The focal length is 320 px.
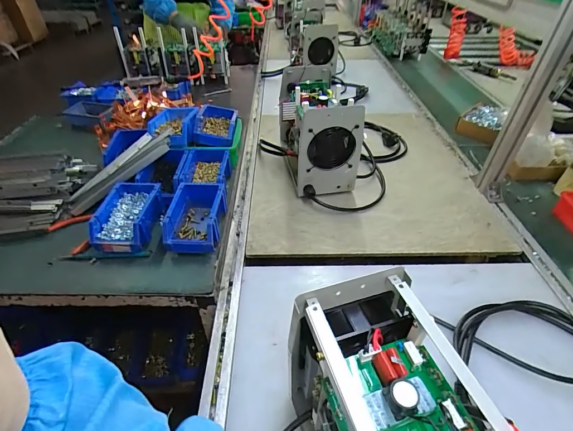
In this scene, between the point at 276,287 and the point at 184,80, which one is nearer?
the point at 276,287

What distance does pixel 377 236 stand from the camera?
28.73 inches

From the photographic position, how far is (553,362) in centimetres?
50.5

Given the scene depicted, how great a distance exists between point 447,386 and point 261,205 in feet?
1.932

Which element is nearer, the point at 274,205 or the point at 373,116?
the point at 274,205

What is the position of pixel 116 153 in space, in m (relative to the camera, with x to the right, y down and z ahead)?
(-0.445, -0.161, 0.841)

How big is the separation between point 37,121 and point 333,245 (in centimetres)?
113.1

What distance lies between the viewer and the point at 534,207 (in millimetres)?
802

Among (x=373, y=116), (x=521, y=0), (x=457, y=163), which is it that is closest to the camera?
(x=521, y=0)

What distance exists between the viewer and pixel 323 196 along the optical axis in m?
0.843

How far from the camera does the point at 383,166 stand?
948 millimetres

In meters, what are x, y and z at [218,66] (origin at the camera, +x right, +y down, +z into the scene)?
(-0.288, -0.635, 1.371)

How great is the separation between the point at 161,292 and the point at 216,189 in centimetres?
25.1

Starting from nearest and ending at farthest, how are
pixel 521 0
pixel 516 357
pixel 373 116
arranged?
pixel 516 357, pixel 521 0, pixel 373 116

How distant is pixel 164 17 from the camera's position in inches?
56.43

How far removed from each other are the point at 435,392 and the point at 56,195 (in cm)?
81.3

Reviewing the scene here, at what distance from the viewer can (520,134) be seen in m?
0.727

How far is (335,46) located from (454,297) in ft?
3.579

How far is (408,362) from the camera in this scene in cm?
32.7

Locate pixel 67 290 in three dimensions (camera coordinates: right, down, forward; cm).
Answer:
(-40.4, 13.8, 59.3)

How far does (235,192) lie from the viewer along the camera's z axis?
0.847 meters

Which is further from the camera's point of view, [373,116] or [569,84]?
[569,84]

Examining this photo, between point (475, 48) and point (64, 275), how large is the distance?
2552mm
